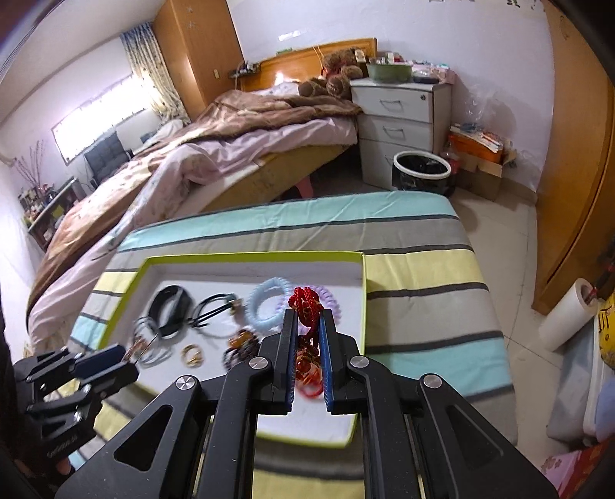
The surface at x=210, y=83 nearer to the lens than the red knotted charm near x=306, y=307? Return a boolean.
false
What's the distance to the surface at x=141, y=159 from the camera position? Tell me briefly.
Relative to the camera, the surface at x=141, y=159 sits at a depth of 133.5 centimetres.
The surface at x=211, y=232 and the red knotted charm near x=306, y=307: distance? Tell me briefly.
The surface at x=211, y=232 and the red knotted charm near x=306, y=307 are 25.4 centimetres apart.
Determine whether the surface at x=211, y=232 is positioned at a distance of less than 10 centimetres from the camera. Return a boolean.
false
